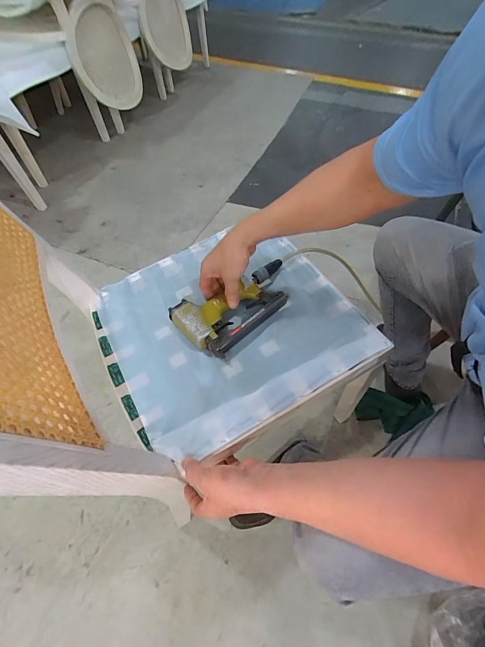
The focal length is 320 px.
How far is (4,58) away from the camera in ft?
3.848

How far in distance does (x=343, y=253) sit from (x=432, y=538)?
1108 mm

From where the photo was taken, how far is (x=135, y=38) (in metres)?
1.711

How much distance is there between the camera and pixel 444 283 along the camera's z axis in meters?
0.586

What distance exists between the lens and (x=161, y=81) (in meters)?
1.937

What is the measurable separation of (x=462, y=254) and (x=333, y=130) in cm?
153.5

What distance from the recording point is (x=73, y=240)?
1378mm

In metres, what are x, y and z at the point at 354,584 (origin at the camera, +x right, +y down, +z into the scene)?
(0.128, 0.295, 0.369)

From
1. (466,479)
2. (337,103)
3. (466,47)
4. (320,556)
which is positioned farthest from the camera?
(337,103)

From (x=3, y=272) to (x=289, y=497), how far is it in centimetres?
42.5

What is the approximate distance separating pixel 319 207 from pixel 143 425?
0.436 m

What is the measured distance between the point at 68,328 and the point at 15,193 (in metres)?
0.965

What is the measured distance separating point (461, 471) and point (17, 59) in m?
1.786

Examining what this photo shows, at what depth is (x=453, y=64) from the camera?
241mm

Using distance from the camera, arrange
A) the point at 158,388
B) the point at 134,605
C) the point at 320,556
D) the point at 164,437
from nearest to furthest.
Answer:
the point at 320,556 → the point at 164,437 → the point at 158,388 → the point at 134,605

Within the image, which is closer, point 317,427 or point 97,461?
point 97,461

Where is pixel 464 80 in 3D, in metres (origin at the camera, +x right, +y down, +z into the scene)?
(0.167, -0.183, 0.231)

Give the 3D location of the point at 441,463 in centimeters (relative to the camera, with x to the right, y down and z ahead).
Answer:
(20.7, 14.5, 33.2)

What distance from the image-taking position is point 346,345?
586 mm

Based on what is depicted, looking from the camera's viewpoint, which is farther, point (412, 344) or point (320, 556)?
point (412, 344)

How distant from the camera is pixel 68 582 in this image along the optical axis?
76.4cm

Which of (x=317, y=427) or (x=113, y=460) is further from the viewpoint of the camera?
(x=317, y=427)

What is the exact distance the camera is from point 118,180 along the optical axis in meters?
1.596
